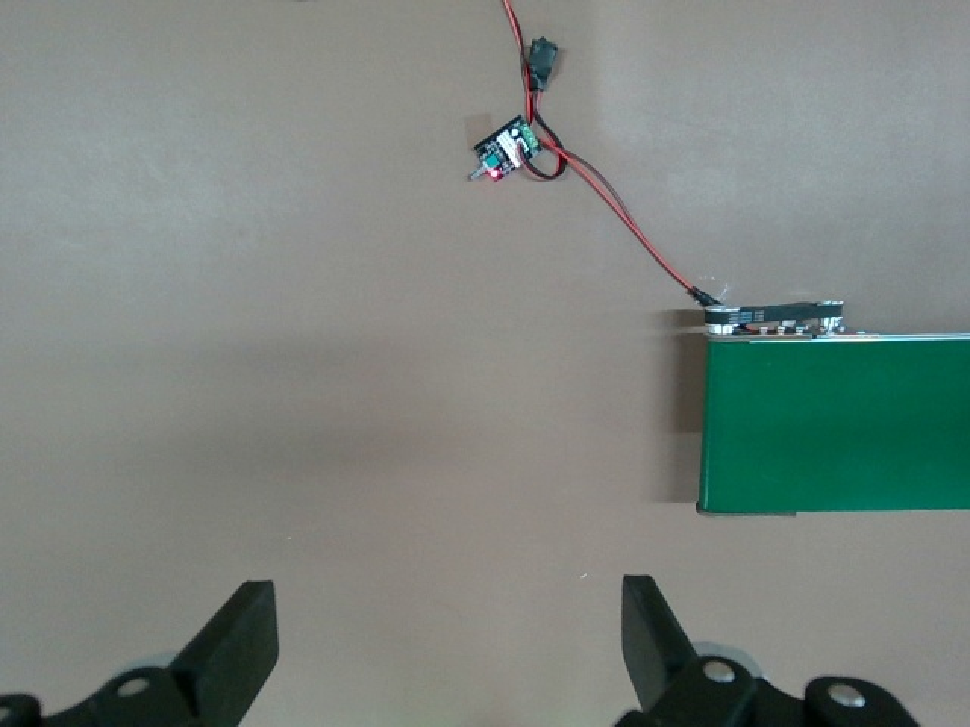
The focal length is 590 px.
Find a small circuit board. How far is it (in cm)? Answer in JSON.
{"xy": [503, 150], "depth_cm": 50.4}
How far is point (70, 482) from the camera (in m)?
0.599
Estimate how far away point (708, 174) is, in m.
0.510
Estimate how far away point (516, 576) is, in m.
0.600
